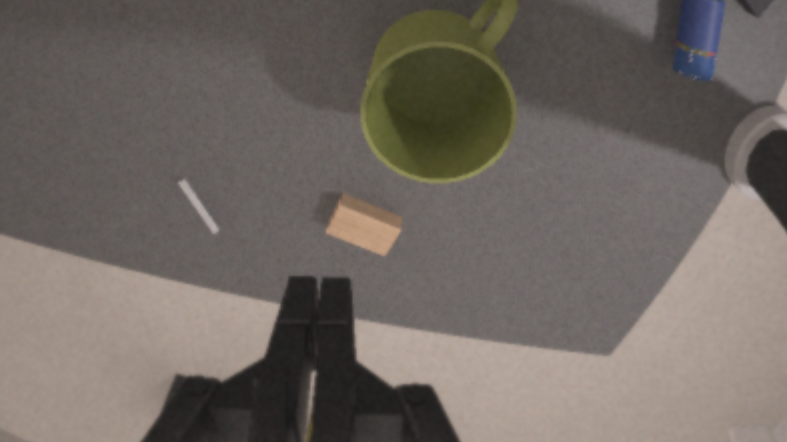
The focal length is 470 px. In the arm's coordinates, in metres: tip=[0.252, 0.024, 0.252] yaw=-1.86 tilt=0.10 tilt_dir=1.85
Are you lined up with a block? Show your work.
Block: at (365, 225)
Going straight down, the gripper lands at: (375, 74)
Error right in the picture ≈ -0.013 m
Error up in the picture ≈ -0.160 m
Picture right, in the arm's axes = (cos(yaw), sin(yaw)) = (cos(-1.86), sin(-1.86)) = (-0.285, -0.958)
Picture up, in the arm's axes = (-sin(yaw), cos(yaw)) = (0.958, -0.285)
Move = error right × picture right + error up × picture up = -0.013 × (-0.285, -0.958) + (-0.160) × (0.958, -0.285) = (-0.150, 0.058) m
Target = tip + move = (0.252, 0.024) + (-0.150, 0.058) = (0.102, 0.082) m
Length of the move = √((-0.150)² + 0.058²) = 0.161 m
Lined up (within 0.02 m)? 0.161 ≥ 0.02, so no
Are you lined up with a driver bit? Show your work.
Driver bit: at (199, 205)
Going straight down, the gripper lands at: (375, 74)
Error right in the picture ≈ -0.170 m
Error up in the picture ≈ -0.157 m
Picture right, in the arm's axes = (cos(yaw), sin(yaw)) = (cos(-1.86), sin(-1.86)) = (-0.285, -0.958)
Picture up, in the arm's axes = (-sin(yaw), cos(yaw)) = (0.958, -0.285)
Move = error right × picture right + error up × picture up = -0.170 × (-0.285, -0.958) + (-0.157) × (0.958, -0.285) = (-0.102, 0.208) m
Target = tip + move = (0.252, 0.024) + (-0.102, 0.208) = (0.150, 0.232) m
Length of the move = √((-0.102)² + 0.208²) = 0.232 m
Lined up (within 0.02 m)? 0.232 ≥ 0.02, so no
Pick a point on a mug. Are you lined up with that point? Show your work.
Mug: at (441, 93)
Going straight down, the gripper lands at: (375, 74)
Error right in the picture ≈ 0.043 m
Error up in the picture ≈ -0.042 m
Picture right, in the arm's axes = (cos(yaw), sin(yaw)) = (cos(-1.86), sin(-1.86)) = (-0.285, -0.958)
Picture up, in the arm's axes = (-sin(yaw), cos(yaw)) = (0.958, -0.285)
Move = error right × picture right + error up × picture up = 0.043 × (-0.285, -0.958) + (-0.042) × (0.958, -0.285) = (-0.052, -0.029) m
Target = tip + move = (0.252, 0.024) + (-0.052, -0.029) = (0.200, -0.005) m
Length of the move = √((-0.052)² + (-0.029)²) = 0.060 m
Lined up (within 0.02 m)? 0.060 ≥ 0.02, so no
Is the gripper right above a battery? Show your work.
Battery: at (697, 35)
Going straight down, the gripper lands at: (375, 74)
Error right in the picture ≈ 0.221 m
Error up in the picture ≈ 0.038 m
Picture right, in the arm's axes = (cos(yaw), sin(yaw)) = (cos(-1.86), sin(-1.86)) = (-0.285, -0.958)
Picture up, in the arm's axes = (-sin(yaw), cos(yaw)) = (0.958, -0.285)
Move = error right × picture right + error up × picture up = 0.221 × (-0.285, -0.958) + 0.038 × (0.958, -0.285) = (-0.027, -0.223) m
Target = tip + move = (0.252, 0.024) + (-0.027, -0.223) = (0.225, -0.199) m
Length of the move = √((-0.027)² + (-0.223)²) = 0.225 m
Lined up (within 0.02 m)? 0.225 ≥ 0.02, so no
